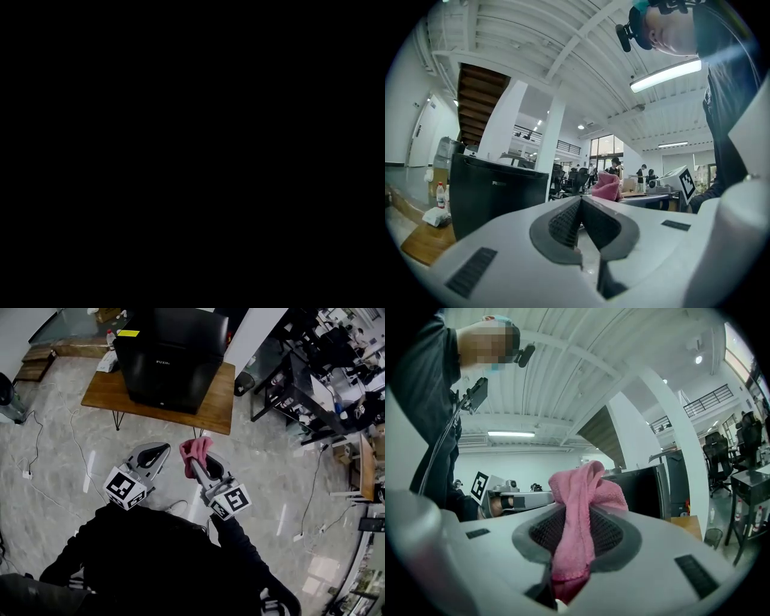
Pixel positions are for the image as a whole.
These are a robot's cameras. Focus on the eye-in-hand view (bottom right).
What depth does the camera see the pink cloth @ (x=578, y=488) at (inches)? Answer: The pink cloth @ (x=578, y=488) is at a depth of 4.1 inches.
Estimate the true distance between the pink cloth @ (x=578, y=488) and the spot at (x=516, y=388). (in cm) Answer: From the pink cloth @ (x=578, y=488) to the spot at (x=516, y=388) it is 215.5 centimeters.
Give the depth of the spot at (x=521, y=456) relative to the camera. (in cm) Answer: The spot at (x=521, y=456) sits 326.8 centimeters from the camera.
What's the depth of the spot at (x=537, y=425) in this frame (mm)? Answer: The estimated depth of the spot at (x=537, y=425) from the camera is 2002 millimeters.
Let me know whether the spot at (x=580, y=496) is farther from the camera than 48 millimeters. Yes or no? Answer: Yes.
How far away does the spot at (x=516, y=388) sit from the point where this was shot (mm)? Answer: In this image, the depth of the spot at (x=516, y=388) is roughly 1264 millimeters.
